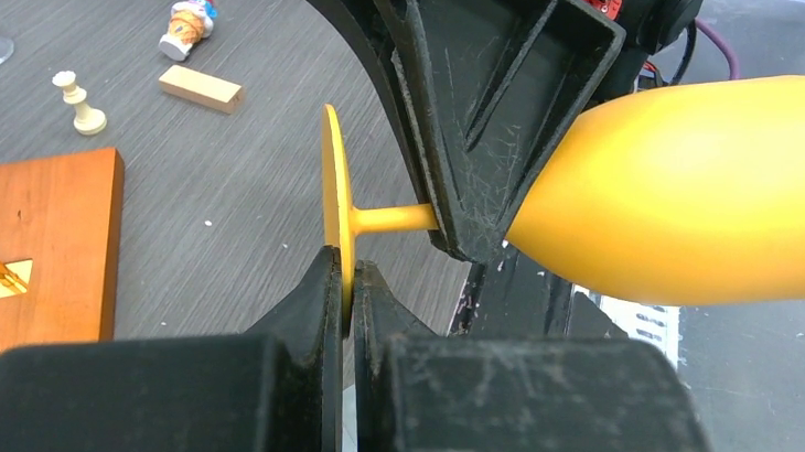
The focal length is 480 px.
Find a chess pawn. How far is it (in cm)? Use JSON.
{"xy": [90, 120], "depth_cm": 40.5}
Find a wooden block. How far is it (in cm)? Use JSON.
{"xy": [188, 84], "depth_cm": 42.9}
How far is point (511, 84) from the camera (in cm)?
14.7
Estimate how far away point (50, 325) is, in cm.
28.7
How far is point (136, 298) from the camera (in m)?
0.321
